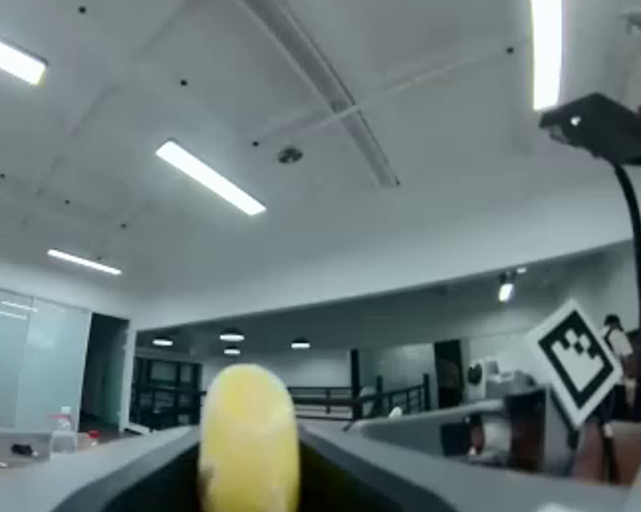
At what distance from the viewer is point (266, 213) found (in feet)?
14.461

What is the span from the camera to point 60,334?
3.806 m

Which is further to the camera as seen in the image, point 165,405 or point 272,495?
point 165,405

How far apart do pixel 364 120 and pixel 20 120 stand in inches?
143.21

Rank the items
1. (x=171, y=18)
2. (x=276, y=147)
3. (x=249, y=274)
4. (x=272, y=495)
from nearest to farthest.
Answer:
(x=272, y=495) < (x=171, y=18) < (x=276, y=147) < (x=249, y=274)

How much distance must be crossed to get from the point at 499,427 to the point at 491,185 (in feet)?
12.072

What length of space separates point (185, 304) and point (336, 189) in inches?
122.50

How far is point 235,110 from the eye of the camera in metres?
2.758

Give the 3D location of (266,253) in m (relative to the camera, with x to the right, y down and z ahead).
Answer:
(-0.761, -0.050, 4.266)

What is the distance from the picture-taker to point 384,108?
109.38 inches

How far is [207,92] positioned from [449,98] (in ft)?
7.372

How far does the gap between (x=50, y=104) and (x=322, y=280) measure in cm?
370.5

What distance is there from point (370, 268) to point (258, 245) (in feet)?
5.644

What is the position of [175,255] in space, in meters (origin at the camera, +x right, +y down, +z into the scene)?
(-2.694, -0.054, 5.155)

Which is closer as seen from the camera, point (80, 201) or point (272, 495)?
point (272, 495)

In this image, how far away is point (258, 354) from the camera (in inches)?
243.34

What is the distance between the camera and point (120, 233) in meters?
4.566

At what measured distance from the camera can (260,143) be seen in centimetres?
323.2

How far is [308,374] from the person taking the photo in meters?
6.274

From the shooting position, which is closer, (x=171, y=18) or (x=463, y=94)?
(x=171, y=18)

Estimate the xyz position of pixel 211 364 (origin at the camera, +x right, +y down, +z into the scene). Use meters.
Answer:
(-2.227, 2.291, 5.706)

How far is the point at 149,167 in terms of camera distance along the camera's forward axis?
10.906ft

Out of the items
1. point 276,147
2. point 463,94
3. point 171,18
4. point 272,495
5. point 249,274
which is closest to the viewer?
point 272,495
